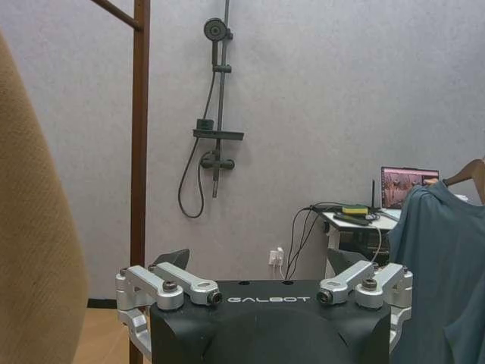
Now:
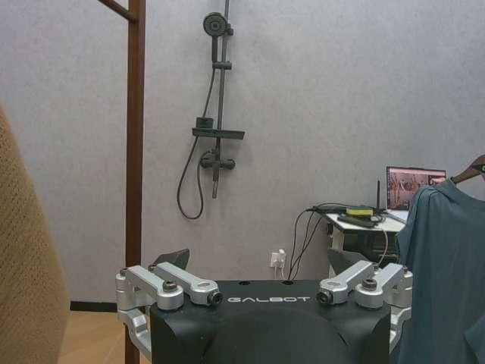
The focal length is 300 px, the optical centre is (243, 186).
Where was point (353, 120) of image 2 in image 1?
[349, 121]
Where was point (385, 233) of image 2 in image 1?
[379, 230]
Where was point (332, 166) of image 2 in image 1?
[329, 166]
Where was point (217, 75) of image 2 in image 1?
[217, 78]
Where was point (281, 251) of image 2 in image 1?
[279, 249]
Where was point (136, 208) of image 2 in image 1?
[140, 206]
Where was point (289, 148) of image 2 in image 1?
[287, 149]
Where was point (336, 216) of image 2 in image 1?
[332, 215]
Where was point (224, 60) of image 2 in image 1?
[224, 63]
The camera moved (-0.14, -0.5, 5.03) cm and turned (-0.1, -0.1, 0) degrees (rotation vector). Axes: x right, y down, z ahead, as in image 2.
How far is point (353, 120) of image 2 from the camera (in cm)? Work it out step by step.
In image 1: (349, 121)
Lens distortion: small
With the camera's turn undone = (349, 121) rotated by (0.1, 0.1, 0) degrees = (350, 120)
Shift in x = 350 - 353 = -3 px, too small to triangulate
Estimated depth ≈ 170.2 cm
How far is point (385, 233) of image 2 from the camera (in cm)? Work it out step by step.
In image 1: (379, 230)
Lens distortion: small
With the camera's turn undone = (379, 230) rotated by (0.1, 0.1, 0) degrees = (380, 229)
Shift in x = 380 - 385 = -5 px, too small to triangulate
Estimated depth ≈ 123.7 cm
